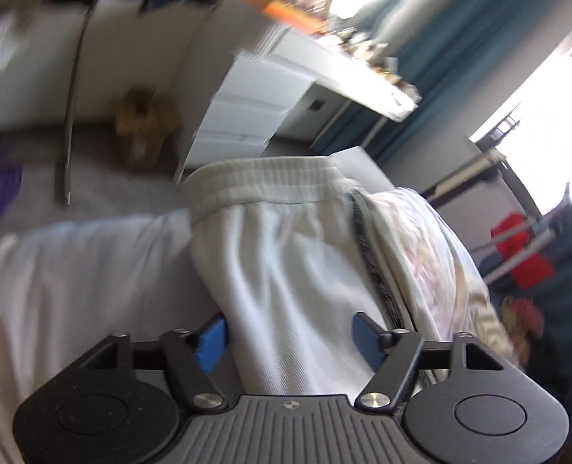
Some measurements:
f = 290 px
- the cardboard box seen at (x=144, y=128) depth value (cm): 94.3
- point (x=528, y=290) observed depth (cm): 117.6
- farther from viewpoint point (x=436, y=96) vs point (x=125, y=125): point (x=436, y=96)
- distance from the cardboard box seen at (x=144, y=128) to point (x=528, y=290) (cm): 206.6
